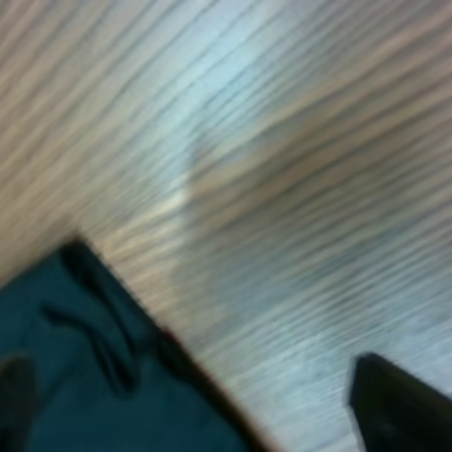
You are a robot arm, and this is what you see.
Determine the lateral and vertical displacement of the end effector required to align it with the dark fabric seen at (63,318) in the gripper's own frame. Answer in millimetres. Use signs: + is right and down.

-74, 74

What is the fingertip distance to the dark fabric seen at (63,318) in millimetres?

156

